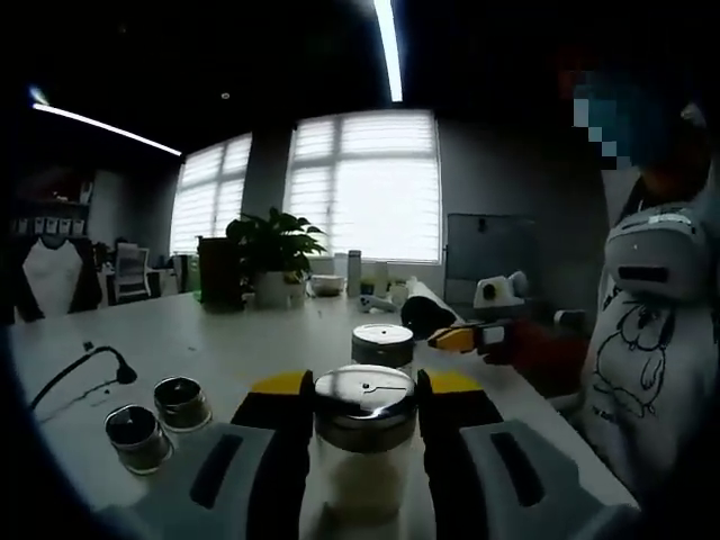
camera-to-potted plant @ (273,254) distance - 0.8 m.
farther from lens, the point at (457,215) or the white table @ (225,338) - The point at (457,215).
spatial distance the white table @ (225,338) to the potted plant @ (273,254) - 0.4 m.
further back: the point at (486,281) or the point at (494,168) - The point at (494,168).
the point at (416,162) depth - 2.3 m.
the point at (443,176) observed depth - 2.3 m.
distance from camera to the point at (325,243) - 2.5 m.
